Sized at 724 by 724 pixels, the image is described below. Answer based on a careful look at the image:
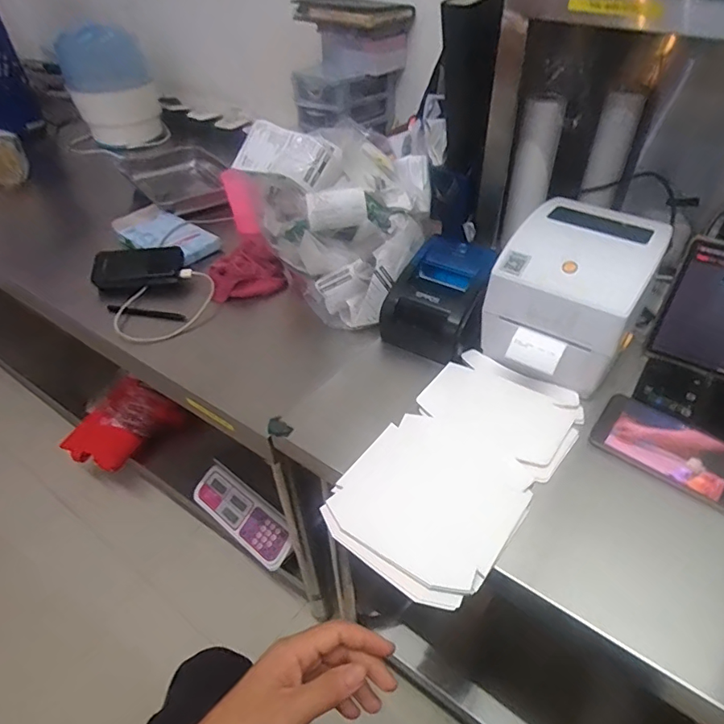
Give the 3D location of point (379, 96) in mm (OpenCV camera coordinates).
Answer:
(43, -581, 1109)

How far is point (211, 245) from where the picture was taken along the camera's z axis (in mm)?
973

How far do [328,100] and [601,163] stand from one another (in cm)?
57.9

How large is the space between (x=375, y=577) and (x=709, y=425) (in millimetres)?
755

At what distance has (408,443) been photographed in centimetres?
57.9

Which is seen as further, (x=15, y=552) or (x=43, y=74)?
(x=15, y=552)

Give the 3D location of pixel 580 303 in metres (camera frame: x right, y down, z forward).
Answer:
(0.247, -0.066, 0.539)

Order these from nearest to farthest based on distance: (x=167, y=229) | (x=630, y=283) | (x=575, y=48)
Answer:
(x=630, y=283)
(x=575, y=48)
(x=167, y=229)

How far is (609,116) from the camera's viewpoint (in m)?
0.813

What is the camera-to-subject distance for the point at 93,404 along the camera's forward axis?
1.473 meters

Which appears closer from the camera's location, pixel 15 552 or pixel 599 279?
pixel 599 279

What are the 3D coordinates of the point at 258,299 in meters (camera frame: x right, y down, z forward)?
(-0.180, -0.107, 0.883)

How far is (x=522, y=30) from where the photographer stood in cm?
64.0

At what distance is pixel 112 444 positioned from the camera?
1416 mm

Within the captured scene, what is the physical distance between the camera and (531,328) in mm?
587

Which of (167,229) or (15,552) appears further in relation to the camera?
(15,552)

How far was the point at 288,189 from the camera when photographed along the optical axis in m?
0.790

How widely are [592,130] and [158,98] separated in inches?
50.43

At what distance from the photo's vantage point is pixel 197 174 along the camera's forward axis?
1.321 meters

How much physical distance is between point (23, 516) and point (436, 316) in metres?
1.762

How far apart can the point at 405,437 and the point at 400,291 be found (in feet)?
0.733

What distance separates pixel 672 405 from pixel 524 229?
0.292m

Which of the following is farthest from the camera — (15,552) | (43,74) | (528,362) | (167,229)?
(15,552)
